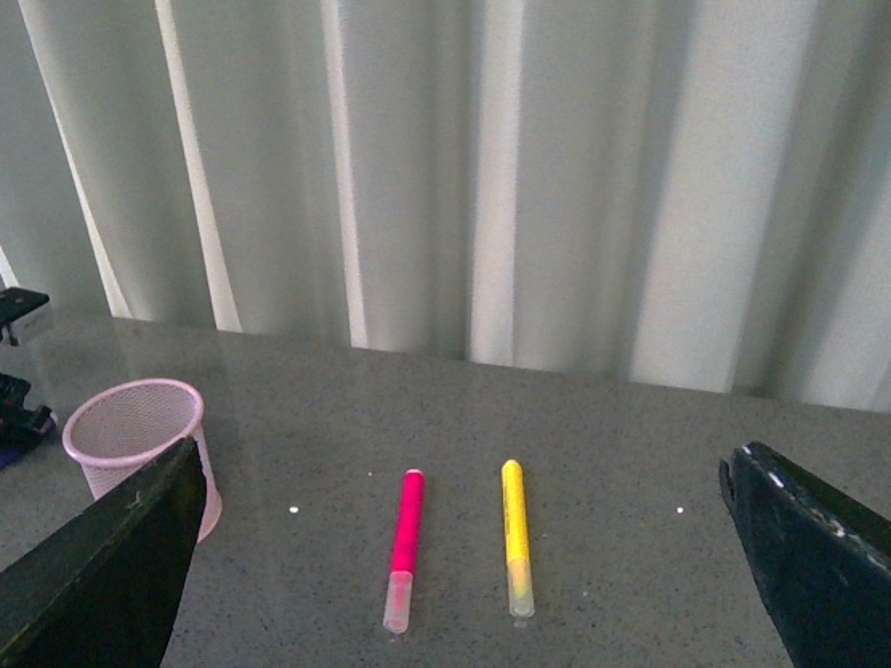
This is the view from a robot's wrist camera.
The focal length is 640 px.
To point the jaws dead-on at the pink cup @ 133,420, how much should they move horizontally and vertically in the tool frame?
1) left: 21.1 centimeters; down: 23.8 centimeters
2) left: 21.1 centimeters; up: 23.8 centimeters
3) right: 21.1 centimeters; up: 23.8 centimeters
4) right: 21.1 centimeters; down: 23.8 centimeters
1
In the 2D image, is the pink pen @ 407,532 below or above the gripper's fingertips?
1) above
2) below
2
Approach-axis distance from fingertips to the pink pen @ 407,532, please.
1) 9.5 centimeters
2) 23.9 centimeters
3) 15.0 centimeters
2
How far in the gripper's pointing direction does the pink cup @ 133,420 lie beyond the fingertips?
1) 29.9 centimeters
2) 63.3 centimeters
1
